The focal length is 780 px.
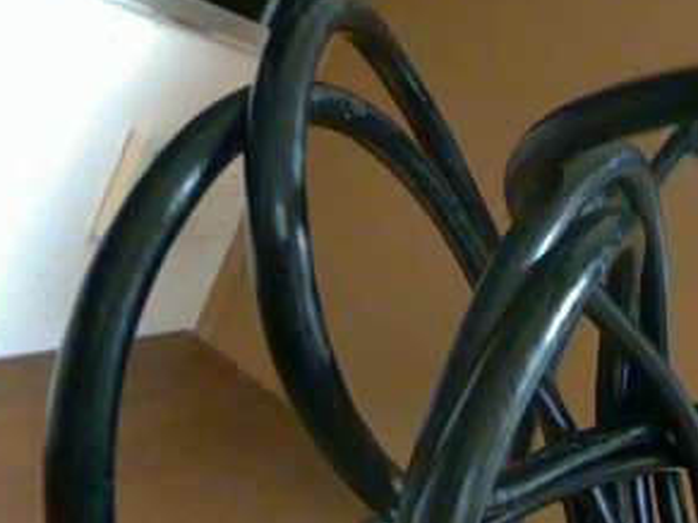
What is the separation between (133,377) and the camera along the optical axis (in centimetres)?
88.6

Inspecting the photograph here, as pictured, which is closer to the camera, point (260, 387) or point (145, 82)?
point (145, 82)

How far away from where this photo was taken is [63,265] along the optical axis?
2.661ft

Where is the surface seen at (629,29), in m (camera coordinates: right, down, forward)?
(0.293, -0.241, 0.791)

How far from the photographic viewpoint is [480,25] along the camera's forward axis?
0.873 meters

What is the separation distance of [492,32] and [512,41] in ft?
0.085

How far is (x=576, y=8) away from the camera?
81.8 centimetres

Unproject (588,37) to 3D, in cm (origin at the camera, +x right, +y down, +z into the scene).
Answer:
(25.6, -23.8, 81.2)

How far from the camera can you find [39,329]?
0.834 m

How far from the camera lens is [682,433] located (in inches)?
5.32

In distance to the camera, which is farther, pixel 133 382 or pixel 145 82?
pixel 133 382

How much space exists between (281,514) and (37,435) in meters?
0.235

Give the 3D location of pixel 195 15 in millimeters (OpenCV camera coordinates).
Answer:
(-150, -245, 805)

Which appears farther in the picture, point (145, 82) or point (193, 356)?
point (193, 356)

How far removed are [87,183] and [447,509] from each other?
2.475 feet

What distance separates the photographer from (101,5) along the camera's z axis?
0.688 m

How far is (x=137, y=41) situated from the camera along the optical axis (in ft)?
2.420

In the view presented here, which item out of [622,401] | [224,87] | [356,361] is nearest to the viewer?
[622,401]

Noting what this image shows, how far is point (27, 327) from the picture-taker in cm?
81.9

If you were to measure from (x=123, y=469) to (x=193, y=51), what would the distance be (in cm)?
40.6

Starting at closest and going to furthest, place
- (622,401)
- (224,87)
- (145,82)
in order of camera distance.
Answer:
(622,401)
(145,82)
(224,87)

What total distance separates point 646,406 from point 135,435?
0.716 m

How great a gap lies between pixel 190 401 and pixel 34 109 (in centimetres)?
35.9
